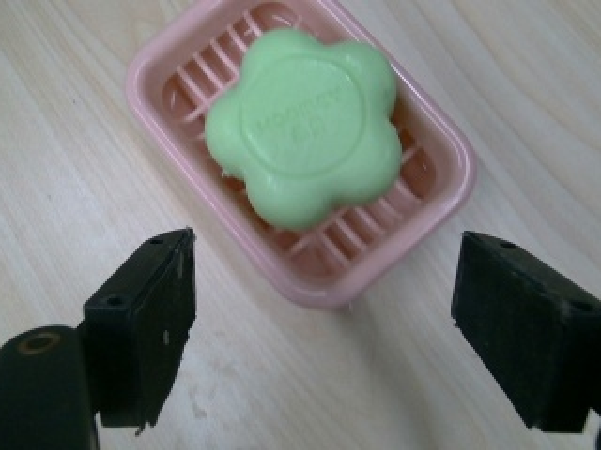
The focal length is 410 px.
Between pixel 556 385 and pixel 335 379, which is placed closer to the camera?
pixel 556 385

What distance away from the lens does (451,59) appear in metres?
0.181

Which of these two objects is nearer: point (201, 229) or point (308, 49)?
point (308, 49)

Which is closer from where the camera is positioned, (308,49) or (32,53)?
(308,49)

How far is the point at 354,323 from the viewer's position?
170 mm

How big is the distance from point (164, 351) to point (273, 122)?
0.250ft

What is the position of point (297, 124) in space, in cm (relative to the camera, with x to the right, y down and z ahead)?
(-0.1, -3.1, 12.6)

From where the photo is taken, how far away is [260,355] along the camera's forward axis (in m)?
0.170

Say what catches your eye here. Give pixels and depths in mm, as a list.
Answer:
- green flower-shaped soap [305, 128]: 125 mm
- pink slatted soap dish [442, 160]: 150 mm

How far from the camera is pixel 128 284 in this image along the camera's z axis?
0.235 feet

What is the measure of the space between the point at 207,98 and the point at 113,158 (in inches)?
2.20

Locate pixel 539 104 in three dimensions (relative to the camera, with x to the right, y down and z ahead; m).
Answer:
(0.102, -0.052, 0.177)

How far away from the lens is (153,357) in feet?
0.237

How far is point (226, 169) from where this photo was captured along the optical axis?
0.136 meters

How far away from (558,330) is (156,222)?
0.154m

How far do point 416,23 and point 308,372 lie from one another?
159mm

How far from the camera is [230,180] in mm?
155

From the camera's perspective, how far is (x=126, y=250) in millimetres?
177
